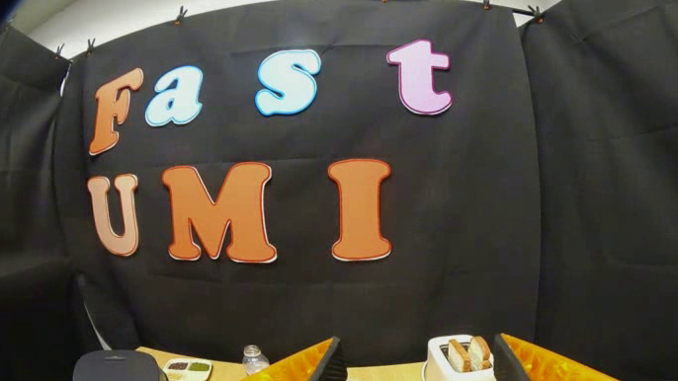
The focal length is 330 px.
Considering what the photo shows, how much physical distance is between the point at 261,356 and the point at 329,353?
2.082 feet

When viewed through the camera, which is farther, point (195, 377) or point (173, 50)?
point (173, 50)

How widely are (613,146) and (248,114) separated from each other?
3.287 feet

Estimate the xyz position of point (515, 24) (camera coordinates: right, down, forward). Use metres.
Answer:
(0.569, -0.682, 0.833)

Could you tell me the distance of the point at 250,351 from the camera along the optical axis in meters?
0.62

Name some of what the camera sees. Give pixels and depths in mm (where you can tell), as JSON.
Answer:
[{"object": "small dish", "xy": [187, 371], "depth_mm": 752}, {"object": "dark-lidded rice cooker", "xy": [116, 379]}, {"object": "small bottle", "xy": [255, 358], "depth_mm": 613}]

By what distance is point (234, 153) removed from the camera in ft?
2.90

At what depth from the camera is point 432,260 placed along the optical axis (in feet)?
2.77

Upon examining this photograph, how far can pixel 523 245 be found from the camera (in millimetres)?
821

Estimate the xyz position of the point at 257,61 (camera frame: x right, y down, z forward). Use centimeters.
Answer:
(-27.7, -44.9, 89.5)

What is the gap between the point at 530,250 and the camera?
0.82 meters

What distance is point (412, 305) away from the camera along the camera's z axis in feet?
2.77

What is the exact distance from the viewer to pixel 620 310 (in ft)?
1.57

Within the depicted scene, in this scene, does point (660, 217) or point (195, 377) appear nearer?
point (660, 217)

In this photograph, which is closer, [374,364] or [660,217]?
[660,217]

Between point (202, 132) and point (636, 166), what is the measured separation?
1.18m

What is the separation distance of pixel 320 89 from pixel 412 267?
2.098ft

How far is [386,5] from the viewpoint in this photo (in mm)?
886
